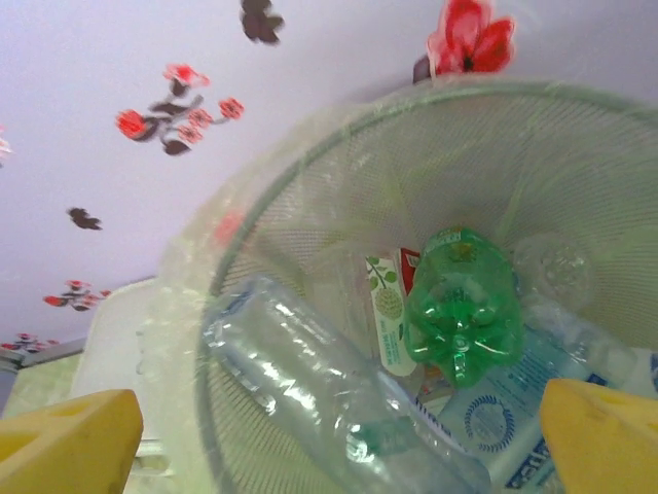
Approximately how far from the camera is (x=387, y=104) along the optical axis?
25.6cm

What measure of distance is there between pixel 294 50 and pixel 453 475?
1.030ft

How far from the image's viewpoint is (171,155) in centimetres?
40.8

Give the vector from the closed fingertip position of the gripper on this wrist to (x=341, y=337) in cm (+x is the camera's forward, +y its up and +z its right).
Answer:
(12.3, -1.2, 0.4)

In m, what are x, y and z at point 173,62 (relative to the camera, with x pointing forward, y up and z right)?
(0.328, 0.153, -0.131)

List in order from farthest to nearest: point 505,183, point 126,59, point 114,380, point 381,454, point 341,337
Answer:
point 114,380 → point 126,59 → point 505,183 → point 341,337 → point 381,454

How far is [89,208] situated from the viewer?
463mm

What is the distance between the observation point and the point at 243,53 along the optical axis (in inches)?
12.80

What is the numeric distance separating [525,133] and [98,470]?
25.5cm

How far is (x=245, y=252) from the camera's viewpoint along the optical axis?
0.253 metres

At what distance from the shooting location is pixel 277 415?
204 mm

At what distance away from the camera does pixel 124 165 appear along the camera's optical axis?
415mm

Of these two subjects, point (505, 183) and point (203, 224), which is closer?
point (203, 224)

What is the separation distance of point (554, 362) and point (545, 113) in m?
0.137

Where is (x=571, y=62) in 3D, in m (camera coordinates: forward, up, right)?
(0.344, 0.161, 0.208)

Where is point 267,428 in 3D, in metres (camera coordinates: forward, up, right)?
(0.211, -0.096, -0.034)

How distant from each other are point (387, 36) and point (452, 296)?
22.7 cm

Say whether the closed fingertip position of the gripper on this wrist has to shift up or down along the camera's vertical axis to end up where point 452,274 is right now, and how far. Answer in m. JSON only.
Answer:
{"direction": "up", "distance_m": 0.022}

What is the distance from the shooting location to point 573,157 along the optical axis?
23.0 centimetres

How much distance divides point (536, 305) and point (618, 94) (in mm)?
117

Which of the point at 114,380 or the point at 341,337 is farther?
the point at 114,380

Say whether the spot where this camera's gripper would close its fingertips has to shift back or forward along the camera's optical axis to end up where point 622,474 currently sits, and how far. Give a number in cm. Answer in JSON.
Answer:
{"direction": "back", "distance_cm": 2.6}

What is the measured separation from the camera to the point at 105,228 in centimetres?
49.5

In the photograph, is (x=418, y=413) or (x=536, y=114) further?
(x=536, y=114)

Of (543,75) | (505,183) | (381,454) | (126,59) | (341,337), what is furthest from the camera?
(543,75)

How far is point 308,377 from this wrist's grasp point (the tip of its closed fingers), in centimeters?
11.4

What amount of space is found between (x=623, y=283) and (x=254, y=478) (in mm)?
239
